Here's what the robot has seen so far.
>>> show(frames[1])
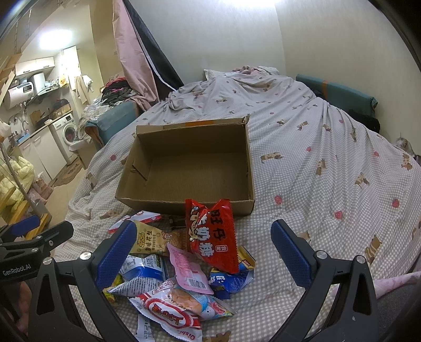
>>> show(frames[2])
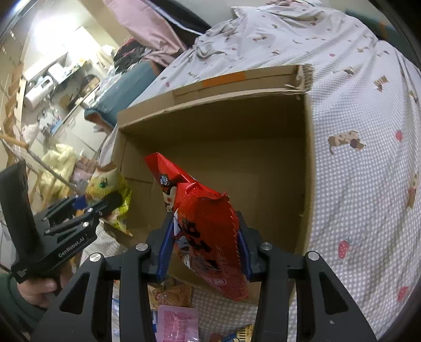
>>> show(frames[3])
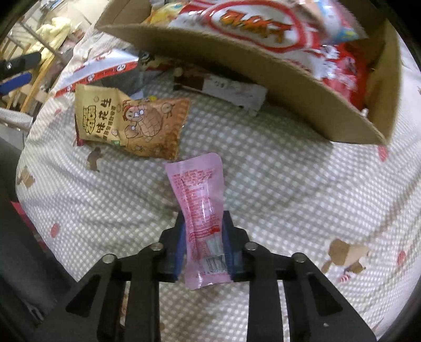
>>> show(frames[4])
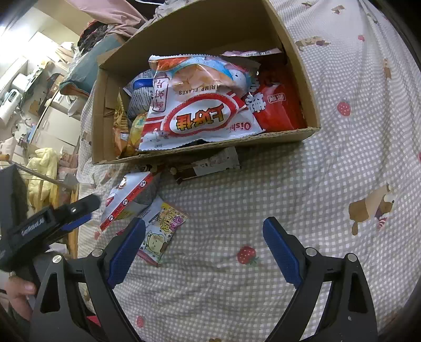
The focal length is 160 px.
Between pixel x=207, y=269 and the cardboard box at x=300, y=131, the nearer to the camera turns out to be the cardboard box at x=300, y=131.
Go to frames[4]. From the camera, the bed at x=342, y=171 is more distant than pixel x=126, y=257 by 0.05 m.
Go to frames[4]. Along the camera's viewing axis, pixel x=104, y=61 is 0.19 m out.
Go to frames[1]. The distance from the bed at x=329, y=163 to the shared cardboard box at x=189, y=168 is 0.39 m.
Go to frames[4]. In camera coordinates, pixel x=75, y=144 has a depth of 1.95 m.
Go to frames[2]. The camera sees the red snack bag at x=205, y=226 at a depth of 0.07 m.
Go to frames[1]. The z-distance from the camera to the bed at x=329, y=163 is 0.35 m.
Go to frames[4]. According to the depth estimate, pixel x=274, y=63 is 0.13 m from the camera.
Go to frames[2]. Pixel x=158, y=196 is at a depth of 0.31 m.
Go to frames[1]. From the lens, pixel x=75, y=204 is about 0.43 m away.
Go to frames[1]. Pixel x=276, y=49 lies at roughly 1.28 m from the camera.
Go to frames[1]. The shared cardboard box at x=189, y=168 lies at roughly 0.43 m from the camera.
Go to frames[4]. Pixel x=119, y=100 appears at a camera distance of 0.21 m.
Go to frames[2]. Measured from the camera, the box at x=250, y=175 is 0.22 m away.
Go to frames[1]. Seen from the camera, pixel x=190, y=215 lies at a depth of 0.26 m.
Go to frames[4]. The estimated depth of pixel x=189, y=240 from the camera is 0.19 m.
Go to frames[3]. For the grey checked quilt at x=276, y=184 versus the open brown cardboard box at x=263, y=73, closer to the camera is the open brown cardboard box.
